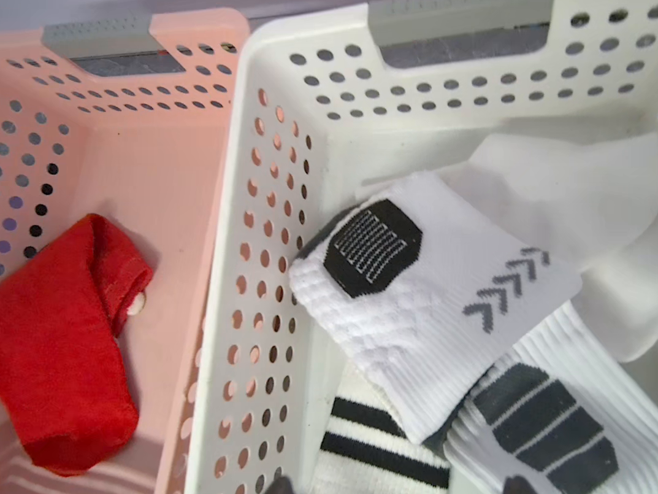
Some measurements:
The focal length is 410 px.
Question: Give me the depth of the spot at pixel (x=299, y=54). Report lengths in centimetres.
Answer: 21.3 centimetres

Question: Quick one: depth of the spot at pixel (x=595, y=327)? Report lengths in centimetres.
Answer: 16.8 centimetres

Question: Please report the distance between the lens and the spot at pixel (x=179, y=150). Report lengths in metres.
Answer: 0.325 metres

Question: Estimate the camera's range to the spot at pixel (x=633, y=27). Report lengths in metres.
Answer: 0.161 metres

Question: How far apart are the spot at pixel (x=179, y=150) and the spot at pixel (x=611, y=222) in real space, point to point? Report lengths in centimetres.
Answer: 28.5 centimetres

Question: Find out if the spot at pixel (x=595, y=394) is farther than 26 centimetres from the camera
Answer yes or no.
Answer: No

